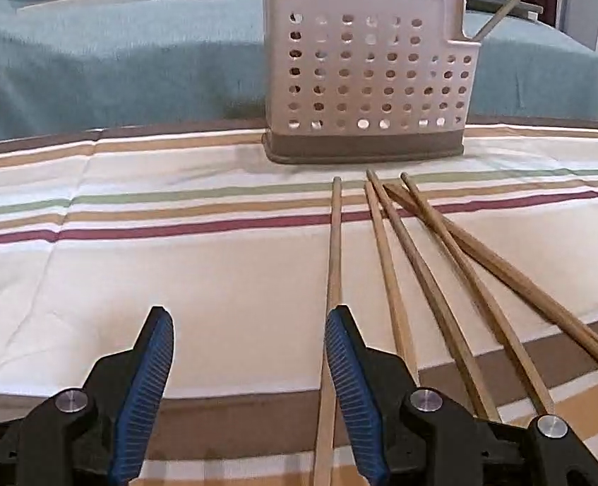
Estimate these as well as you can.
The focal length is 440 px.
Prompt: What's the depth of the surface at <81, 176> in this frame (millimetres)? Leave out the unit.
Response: 329

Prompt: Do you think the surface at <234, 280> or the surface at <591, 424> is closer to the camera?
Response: surface at <591, 424>

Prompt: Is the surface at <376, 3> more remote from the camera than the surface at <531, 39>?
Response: no

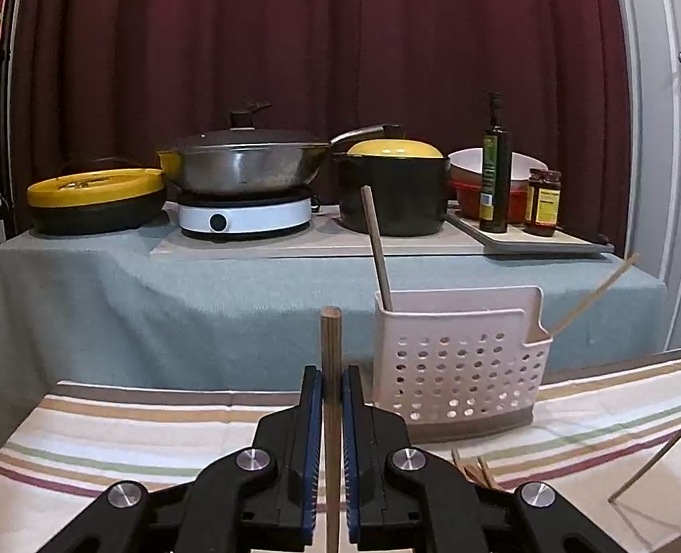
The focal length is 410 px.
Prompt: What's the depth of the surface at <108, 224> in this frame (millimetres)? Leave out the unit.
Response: 648

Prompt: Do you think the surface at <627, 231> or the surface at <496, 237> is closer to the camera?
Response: surface at <496, 237>

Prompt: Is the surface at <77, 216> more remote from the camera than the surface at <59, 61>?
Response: no

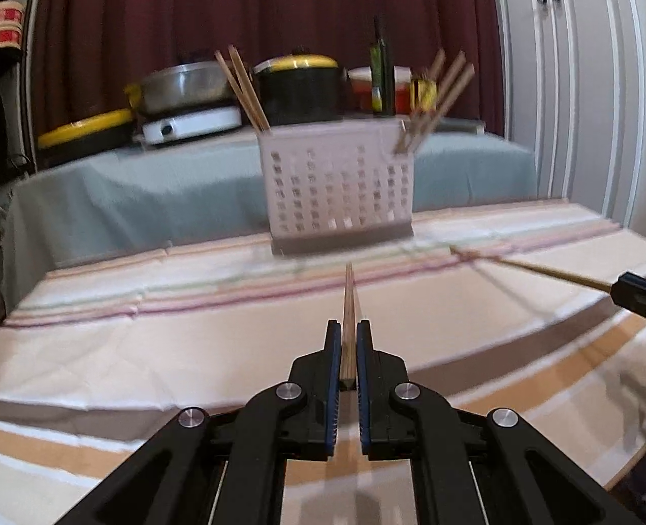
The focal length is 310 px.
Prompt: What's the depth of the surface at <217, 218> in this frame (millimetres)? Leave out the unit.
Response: 566

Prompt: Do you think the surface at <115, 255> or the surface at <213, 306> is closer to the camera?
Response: surface at <213, 306>

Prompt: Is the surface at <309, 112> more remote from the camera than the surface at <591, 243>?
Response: yes

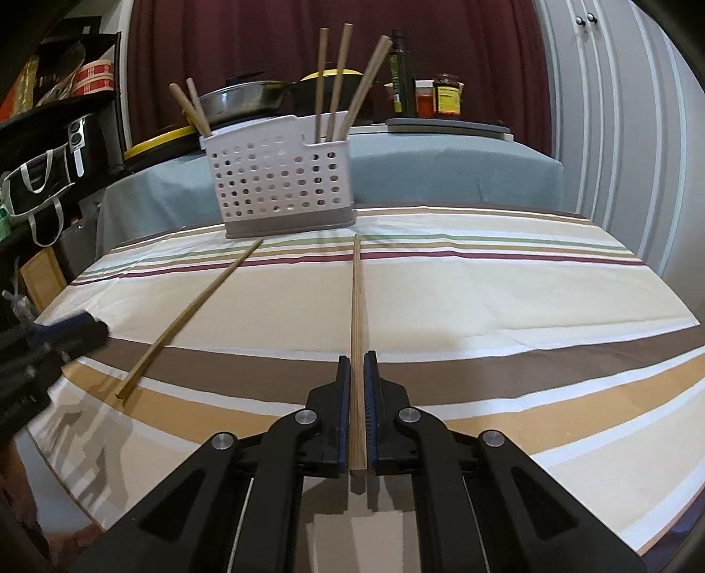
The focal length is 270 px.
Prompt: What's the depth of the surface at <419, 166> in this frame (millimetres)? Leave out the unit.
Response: 467

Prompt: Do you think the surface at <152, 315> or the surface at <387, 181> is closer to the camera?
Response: surface at <152, 315>

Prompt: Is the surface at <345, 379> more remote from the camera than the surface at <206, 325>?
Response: no

